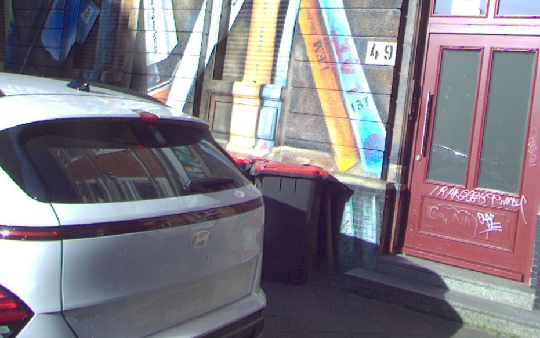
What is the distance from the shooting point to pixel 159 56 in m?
7.20

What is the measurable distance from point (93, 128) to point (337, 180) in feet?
11.8

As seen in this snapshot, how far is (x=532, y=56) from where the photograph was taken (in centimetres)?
520

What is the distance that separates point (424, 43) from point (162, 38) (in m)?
3.32

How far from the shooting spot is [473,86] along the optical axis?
549cm

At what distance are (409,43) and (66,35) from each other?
16.9ft

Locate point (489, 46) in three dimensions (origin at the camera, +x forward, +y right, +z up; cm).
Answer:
(536, 210, 113)

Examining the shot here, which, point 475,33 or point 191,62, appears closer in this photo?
point 475,33

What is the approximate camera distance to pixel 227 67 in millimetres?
6946

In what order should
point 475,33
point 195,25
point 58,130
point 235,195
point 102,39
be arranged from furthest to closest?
1. point 102,39
2. point 195,25
3. point 475,33
4. point 235,195
5. point 58,130

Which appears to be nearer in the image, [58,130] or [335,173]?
[58,130]

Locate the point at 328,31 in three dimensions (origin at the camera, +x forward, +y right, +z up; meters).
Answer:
(5.92, 0.61, 1.39)

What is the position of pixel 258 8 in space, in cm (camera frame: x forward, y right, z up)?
(672, -14, 183)

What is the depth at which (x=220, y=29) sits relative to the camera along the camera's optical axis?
6885 mm

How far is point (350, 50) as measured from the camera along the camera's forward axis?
5.76 m

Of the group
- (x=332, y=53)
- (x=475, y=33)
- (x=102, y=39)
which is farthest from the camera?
(x=102, y=39)

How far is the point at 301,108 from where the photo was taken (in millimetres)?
6052

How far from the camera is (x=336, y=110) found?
5841mm

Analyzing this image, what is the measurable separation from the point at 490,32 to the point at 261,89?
8.25 feet

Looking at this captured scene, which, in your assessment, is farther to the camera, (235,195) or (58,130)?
(235,195)

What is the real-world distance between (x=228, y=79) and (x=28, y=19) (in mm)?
3704

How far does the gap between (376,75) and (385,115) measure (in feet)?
1.31

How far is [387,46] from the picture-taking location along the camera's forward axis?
18.2ft
